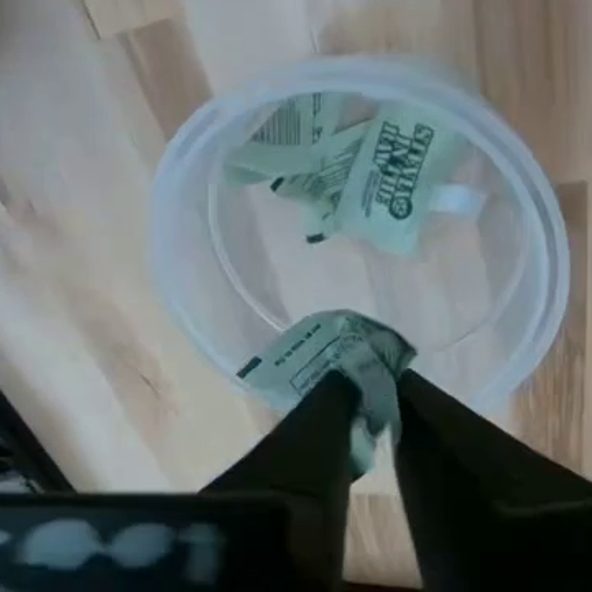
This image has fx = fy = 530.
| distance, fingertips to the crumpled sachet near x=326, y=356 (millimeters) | 13 |
